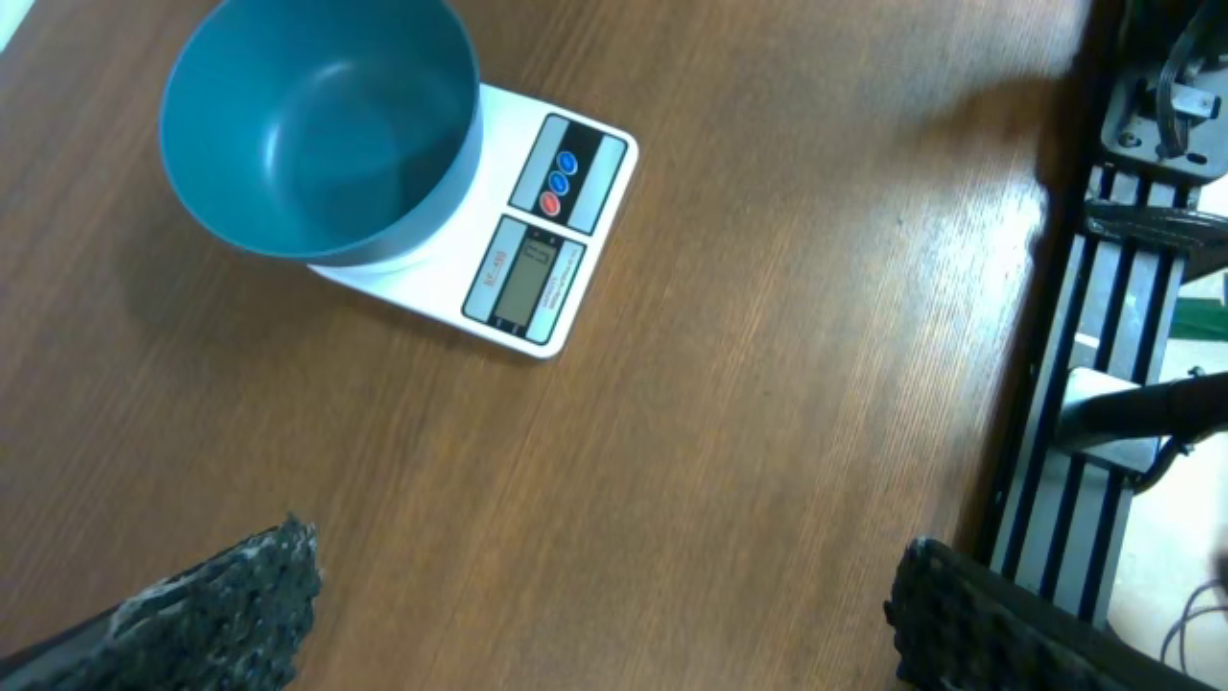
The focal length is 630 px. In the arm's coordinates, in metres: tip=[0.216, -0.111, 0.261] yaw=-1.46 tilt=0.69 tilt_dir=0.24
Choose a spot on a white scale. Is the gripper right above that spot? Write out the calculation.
White scale: pixel (495, 277)
Spot straight below the gripper: (660, 511)
Offset right in the image: about -0.098 m
Offset up in the image: about 0.136 m
Image right, in the arm's axes = (cos(yaw), sin(yaw)) = (cos(-1.46), sin(-1.46)) = (0.111, -0.994)
Image up, in the arm's axes = (-sin(yaw), cos(yaw)) = (0.994, 0.111)
Move = offset right * image right + offset up * image up = -0.098 * (0.111, -0.994) + 0.136 * (0.994, 0.111) = (0.124, 0.113) m
Target = tip + move = (0.216, -0.111) + (0.124, 0.113) = (0.340, 0.002) m
Distance to move = sqrt(0.124^2 + 0.113^2) = 0.168 m
Lined up (within 0.02 m)? 0.168 >= 0.02, so no
